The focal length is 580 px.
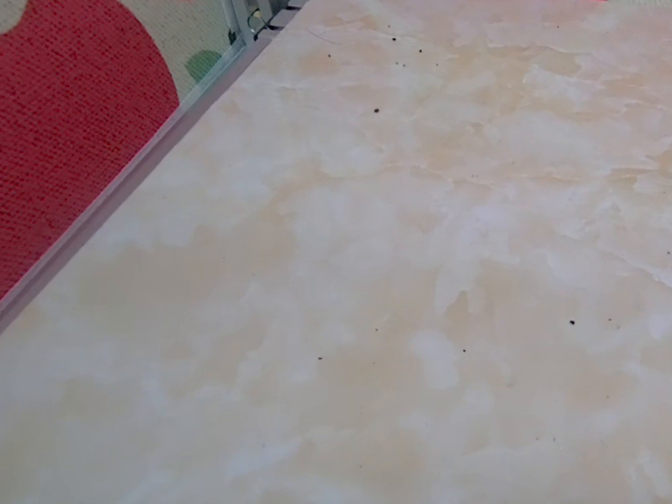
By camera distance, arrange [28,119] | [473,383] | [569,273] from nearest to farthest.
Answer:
[473,383] < [569,273] < [28,119]

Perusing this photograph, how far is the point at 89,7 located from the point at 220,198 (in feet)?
0.487

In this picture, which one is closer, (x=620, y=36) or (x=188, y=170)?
(x=188, y=170)

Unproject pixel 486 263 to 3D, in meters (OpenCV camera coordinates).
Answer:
(0.061, 0.004, 0.227)

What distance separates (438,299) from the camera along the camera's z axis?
0.218 meters

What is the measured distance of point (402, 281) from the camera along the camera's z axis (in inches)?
8.97

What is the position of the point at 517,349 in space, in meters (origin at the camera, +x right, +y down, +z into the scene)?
(0.064, 0.032, 0.195)

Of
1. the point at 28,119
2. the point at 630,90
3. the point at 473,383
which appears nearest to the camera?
the point at 473,383

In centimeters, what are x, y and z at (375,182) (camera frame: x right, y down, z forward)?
(2.0, -2.9, 27.3)

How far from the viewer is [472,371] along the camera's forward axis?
0.631ft

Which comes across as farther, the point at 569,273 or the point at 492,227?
the point at 492,227

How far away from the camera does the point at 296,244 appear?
0.253 m

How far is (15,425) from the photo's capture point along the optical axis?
0.213 meters

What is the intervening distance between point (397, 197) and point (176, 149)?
11.3 cm

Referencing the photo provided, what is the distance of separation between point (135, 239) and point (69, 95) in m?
0.122

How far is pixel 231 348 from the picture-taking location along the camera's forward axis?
219 millimetres

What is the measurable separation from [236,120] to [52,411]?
0.162m

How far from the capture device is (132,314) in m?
0.239

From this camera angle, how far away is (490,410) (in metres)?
0.180

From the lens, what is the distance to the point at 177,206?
28.1 cm

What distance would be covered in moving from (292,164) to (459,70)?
0.114 meters

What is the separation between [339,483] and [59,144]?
0.252 meters

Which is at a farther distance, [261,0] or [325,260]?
[261,0]
